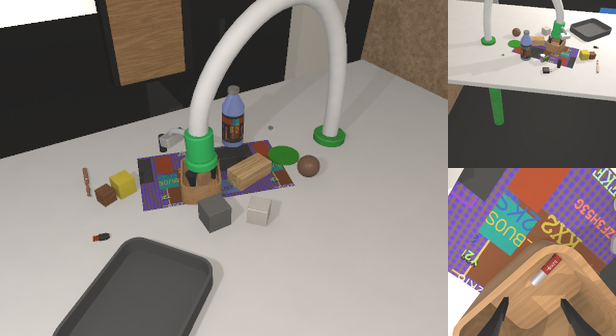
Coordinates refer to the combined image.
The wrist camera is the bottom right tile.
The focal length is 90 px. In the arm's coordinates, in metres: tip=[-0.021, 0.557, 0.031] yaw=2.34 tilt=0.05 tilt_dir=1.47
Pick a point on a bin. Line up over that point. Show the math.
Bin: at (545, 298)
Where the gripper would land: (533, 297)
Offset right in the image ≈ 0.016 m
Offset up in the image ≈ -0.001 m
Image right, in the arm's axes = (cos(yaw), sin(yaw)) = (cos(2.34), sin(2.34)) = (-0.696, 0.718)
Image up, in the arm's axes = (-sin(yaw), cos(yaw)) = (-0.718, -0.696)
Move = offset right · image right + offset up · image up = 0.016 · (-0.696, 0.718) + (-0.001) · (-0.718, -0.696) = (-0.010, 0.012) m
Target = tip + move = (-0.021, 0.557) + (-0.010, 0.012) = (-0.031, 0.569) m
Length of the move = √((-0.010)² + 0.012²) = 0.016 m
Lined up before moving (within 0.02 m)? 0.016 < 0.02, so yes
